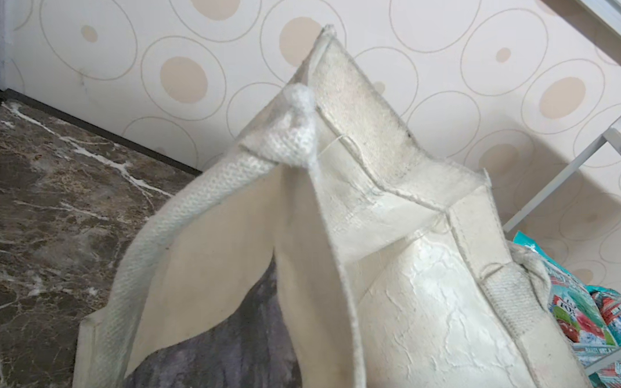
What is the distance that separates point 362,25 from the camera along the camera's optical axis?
18.46 inches

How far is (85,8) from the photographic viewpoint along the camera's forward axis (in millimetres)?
458

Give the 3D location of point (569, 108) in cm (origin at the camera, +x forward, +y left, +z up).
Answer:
(53.0, -35.9, 10.9)

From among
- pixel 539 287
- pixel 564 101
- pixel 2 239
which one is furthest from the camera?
pixel 564 101

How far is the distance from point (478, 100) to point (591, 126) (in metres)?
0.18

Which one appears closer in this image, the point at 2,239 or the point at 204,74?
the point at 2,239

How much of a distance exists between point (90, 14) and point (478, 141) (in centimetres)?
52.1

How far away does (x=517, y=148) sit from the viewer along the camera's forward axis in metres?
0.57

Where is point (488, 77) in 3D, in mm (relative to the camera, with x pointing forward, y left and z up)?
(505, -233, 141)

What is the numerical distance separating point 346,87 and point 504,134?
1.507 feet

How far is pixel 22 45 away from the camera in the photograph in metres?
0.48

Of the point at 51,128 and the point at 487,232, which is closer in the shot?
the point at 487,232

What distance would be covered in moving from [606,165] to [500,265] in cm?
45.5

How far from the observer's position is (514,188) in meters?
0.61

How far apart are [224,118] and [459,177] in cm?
37.8

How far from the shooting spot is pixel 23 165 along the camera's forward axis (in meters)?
0.42

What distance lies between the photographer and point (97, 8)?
1.504 feet

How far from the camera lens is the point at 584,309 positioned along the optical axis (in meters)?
0.41

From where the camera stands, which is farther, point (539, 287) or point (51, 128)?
point (51, 128)

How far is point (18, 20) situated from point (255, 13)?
0.887ft

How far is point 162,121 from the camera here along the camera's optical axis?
0.54m

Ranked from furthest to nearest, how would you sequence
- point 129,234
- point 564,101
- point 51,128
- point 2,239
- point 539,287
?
1. point 564,101
2. point 51,128
3. point 129,234
4. point 2,239
5. point 539,287

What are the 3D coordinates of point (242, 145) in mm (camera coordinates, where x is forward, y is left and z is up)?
(115, 19, 13)
